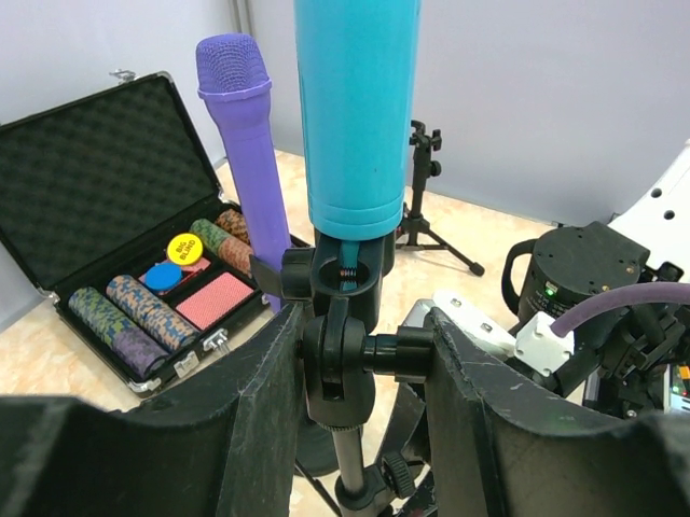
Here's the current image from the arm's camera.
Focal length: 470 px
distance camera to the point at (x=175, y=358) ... 0.54 m
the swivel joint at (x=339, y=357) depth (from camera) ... 0.13 m
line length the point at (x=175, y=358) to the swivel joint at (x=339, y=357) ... 0.47 m
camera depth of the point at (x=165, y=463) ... 0.05 m
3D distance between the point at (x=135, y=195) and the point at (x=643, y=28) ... 0.74 m
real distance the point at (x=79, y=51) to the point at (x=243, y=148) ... 0.48 m
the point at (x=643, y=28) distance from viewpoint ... 0.60 m
